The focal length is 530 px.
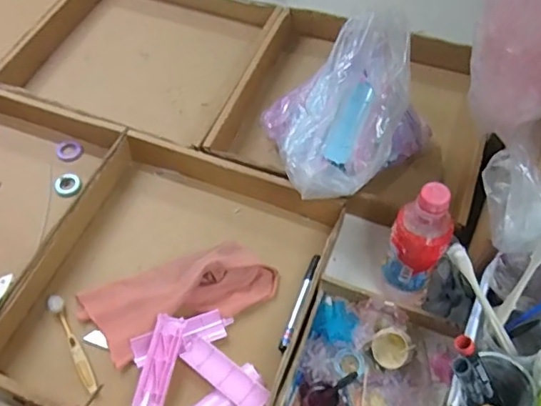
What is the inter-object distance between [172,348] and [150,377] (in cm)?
4.1

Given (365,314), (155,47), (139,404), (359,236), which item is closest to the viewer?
(139,404)

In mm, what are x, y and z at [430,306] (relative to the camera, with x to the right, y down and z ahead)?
(196, 126, 645)

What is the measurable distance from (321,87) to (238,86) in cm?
21.8

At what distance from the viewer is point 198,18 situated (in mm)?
1008

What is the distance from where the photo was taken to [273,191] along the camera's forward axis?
0.754 m

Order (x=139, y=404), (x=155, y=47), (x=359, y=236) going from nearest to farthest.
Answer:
(x=139, y=404), (x=359, y=236), (x=155, y=47)

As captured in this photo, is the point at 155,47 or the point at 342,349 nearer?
the point at 342,349

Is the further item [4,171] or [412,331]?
[4,171]

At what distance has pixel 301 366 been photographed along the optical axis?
25.20 inches

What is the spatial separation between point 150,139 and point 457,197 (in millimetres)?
453

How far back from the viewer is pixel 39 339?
66.4cm

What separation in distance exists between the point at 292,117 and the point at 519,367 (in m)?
0.406

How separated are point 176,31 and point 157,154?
0.337 metres

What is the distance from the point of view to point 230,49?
0.998 meters

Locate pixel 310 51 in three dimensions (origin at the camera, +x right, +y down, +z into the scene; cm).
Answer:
(7.3, -27.5, 95.9)

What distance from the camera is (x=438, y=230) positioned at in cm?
55.5

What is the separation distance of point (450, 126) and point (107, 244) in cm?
54.4

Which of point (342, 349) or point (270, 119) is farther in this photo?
point (270, 119)

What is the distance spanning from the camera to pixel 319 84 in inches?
25.97

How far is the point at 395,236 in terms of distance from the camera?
0.583 m

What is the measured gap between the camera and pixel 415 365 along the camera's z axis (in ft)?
2.093

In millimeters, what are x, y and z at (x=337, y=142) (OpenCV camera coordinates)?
(84, -75, 654)
